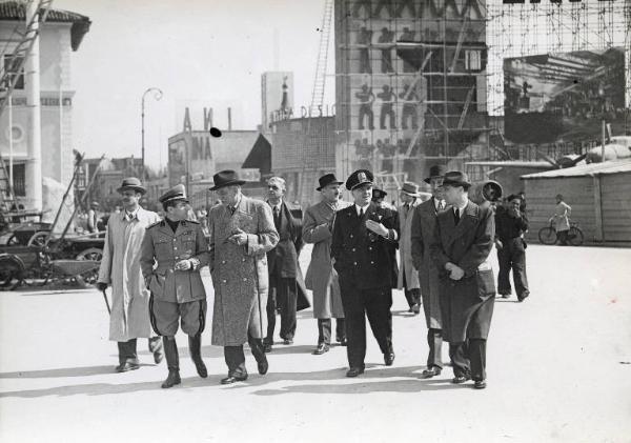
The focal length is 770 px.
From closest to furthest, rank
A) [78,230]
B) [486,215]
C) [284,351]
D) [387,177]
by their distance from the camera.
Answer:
[486,215] < [284,351] < [78,230] < [387,177]

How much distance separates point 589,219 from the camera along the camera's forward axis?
25.3 meters

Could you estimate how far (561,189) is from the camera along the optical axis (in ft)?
89.7

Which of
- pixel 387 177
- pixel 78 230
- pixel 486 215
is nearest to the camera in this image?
pixel 486 215

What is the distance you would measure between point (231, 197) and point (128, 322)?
5.41ft

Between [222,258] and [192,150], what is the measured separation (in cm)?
6535

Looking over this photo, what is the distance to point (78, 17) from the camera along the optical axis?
22.2 metres

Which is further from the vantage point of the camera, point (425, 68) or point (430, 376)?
point (425, 68)

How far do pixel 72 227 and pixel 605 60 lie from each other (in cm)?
3247

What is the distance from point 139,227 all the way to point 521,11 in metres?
38.7

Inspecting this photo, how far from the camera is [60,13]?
23.6 meters

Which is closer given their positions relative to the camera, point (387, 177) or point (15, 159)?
point (15, 159)

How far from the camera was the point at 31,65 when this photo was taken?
2159 cm

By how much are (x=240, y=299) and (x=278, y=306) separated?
2107 mm

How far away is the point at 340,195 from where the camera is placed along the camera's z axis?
843 cm

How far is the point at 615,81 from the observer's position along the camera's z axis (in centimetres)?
4372

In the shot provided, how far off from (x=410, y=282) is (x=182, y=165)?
54.5m

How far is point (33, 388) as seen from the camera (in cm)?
650

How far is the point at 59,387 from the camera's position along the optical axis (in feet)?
21.6

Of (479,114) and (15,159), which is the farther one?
(479,114)

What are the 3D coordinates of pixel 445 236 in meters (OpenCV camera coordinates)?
(1.11, 0.13, 6.59)

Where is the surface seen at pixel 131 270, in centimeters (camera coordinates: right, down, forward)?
(-177, 48, 742)

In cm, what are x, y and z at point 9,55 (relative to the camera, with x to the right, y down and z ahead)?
(-833, -453, 2100)
